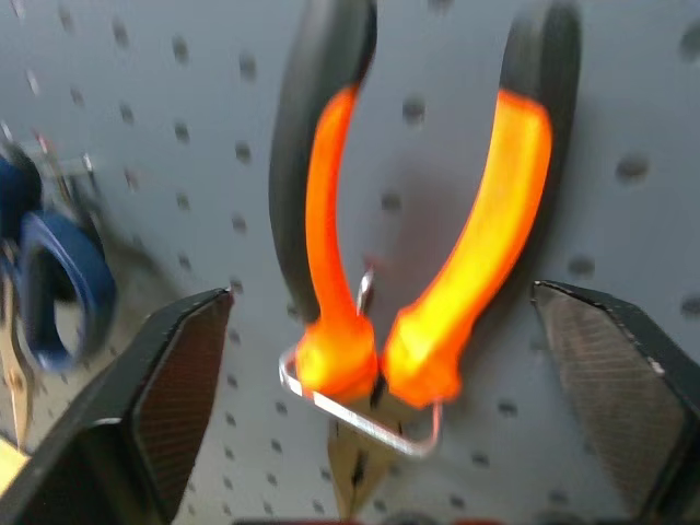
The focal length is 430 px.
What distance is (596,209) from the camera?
0.101m

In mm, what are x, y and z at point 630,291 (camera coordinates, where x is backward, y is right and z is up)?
(-106, 71, -7)

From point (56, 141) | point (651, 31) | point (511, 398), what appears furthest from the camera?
point (56, 141)

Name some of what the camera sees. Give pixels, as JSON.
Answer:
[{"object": "wire hook", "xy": [374, 428]}]

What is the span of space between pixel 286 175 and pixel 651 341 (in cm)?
7.0

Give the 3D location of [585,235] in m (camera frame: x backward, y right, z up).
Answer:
(-0.104, 0.059, 0.007)

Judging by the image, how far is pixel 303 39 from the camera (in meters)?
0.075

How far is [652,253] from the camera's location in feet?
0.334

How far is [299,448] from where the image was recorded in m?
0.182

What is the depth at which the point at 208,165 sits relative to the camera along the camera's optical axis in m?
0.141

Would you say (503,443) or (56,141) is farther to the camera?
(56,141)

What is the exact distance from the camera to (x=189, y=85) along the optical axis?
0.435ft

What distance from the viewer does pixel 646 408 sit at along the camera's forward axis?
0.067m

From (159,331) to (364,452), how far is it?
0.110 metres

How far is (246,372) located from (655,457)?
14.2cm

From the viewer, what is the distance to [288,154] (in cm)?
8.1

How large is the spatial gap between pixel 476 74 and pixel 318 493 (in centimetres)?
17.7

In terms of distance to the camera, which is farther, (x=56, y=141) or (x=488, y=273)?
(x=56, y=141)
